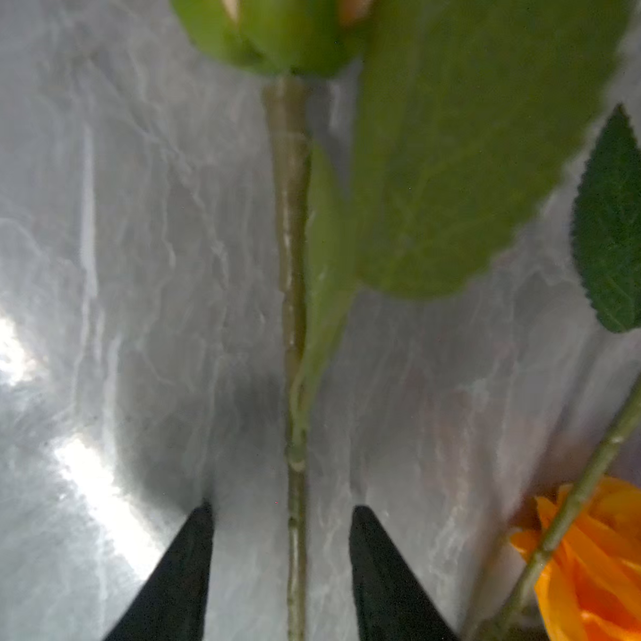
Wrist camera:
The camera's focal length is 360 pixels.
how far ahead along the gripper direction is the green stem near (623, 423)

0.5 inches

Relative to the gripper, how far over to the left or right is the green stem near (623, 423)?
1. 3.7 inches to the right
2. 3.7 inches to the left

1

